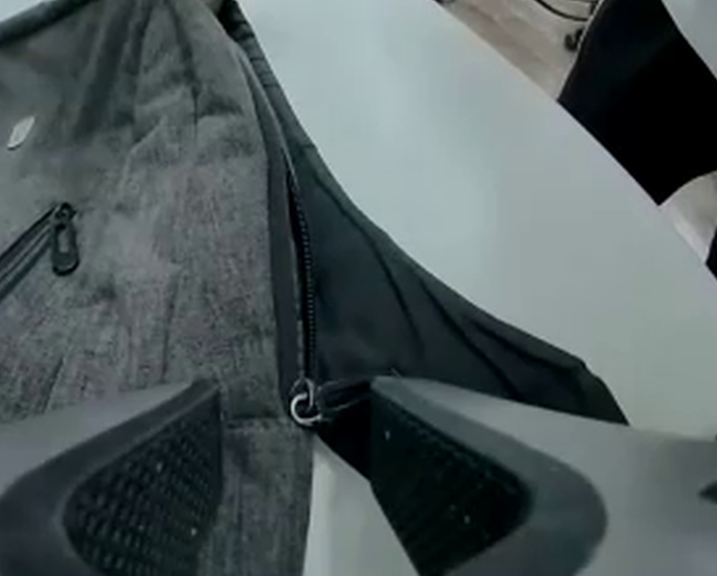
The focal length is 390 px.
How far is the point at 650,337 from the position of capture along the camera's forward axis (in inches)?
5.53

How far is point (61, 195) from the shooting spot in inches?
5.73

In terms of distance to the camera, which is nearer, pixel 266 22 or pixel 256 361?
pixel 256 361

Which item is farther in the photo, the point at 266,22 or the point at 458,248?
the point at 266,22

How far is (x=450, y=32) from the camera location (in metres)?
0.235

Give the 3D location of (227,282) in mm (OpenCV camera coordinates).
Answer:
(-39, -1, 116)

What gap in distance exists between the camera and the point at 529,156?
183 millimetres

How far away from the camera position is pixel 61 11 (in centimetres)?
16.9

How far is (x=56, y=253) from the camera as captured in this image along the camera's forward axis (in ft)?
0.416

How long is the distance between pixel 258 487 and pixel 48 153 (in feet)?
0.616

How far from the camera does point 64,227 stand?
0.443 feet

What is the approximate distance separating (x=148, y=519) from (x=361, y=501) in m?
0.062

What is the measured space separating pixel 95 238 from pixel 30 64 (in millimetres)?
172

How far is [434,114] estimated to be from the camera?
0.201 metres

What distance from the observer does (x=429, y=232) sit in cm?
16.7

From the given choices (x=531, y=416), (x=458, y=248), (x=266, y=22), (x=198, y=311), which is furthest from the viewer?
(x=266, y=22)

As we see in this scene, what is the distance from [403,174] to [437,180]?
16mm

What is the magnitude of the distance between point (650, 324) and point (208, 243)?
16.4 centimetres

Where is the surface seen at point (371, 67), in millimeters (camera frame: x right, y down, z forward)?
(11, -136, 223)

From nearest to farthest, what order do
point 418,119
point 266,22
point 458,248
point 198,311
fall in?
point 198,311
point 458,248
point 418,119
point 266,22

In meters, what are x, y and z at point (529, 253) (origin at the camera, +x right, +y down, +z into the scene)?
(0.070, -0.012, 0.160)

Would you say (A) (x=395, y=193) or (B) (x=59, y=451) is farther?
(A) (x=395, y=193)

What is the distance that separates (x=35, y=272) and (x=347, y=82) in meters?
0.194
